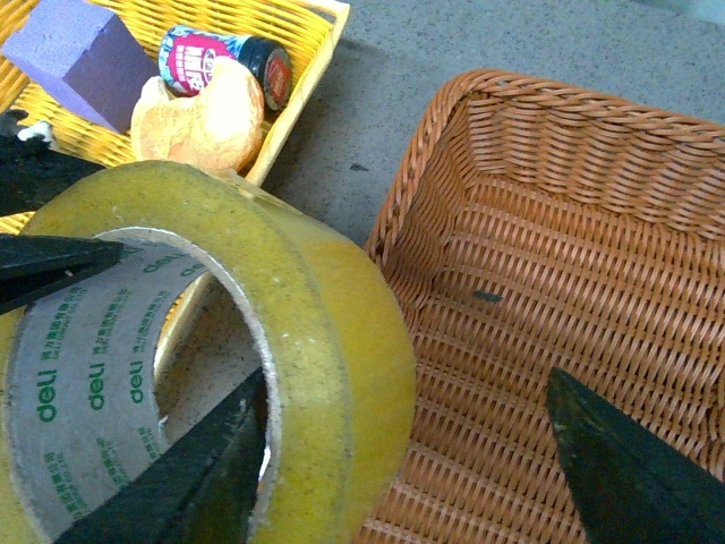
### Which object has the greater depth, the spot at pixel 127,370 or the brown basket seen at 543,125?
The brown basket seen at 543,125.

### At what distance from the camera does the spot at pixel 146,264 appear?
Close to 12.8 cm.

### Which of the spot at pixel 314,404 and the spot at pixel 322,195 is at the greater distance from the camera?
I'd go with the spot at pixel 322,195.

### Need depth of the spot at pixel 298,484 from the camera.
Estimated at 8.2 cm.

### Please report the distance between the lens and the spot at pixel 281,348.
About 8.4 cm.

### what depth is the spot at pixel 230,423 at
Its depth is about 7.6 cm.

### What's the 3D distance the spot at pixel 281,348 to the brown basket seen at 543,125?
I'd say 24.1 cm.

